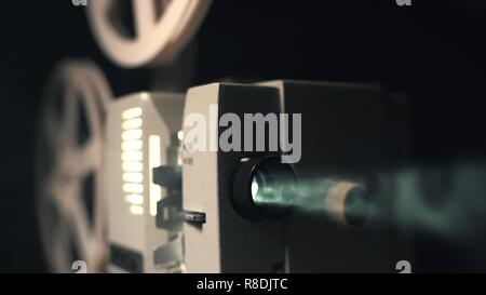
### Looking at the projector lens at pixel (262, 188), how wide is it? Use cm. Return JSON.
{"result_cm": 2.9}

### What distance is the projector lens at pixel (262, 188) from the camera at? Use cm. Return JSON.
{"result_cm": 34.0}

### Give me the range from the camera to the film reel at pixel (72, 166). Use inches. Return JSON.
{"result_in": 20.6}

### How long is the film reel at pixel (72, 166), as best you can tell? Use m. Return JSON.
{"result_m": 0.137}

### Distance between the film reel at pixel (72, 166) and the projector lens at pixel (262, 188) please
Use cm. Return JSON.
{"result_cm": 21.6}

